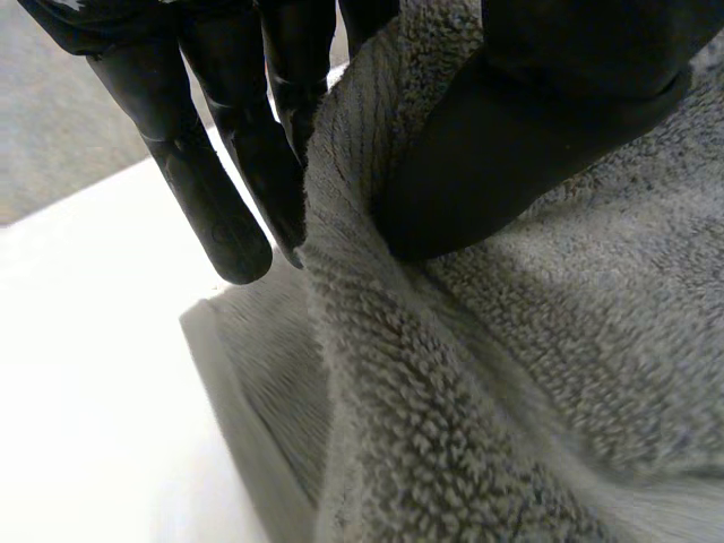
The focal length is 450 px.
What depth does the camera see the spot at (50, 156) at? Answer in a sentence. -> The camera sees the spot at (50, 156) at a depth of 53.5 centimetres.
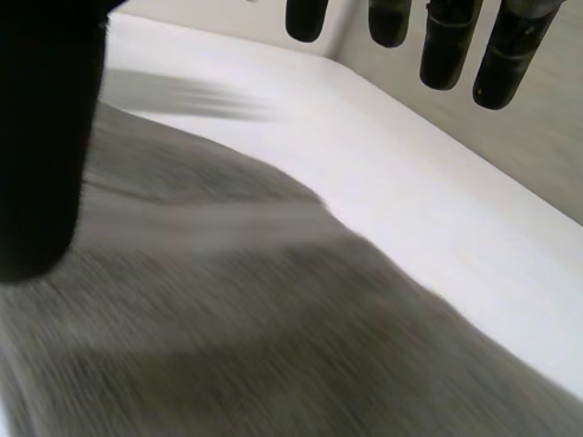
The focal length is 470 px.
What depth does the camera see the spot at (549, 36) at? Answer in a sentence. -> The camera sees the spot at (549, 36) at a depth of 61.6 centimetres.
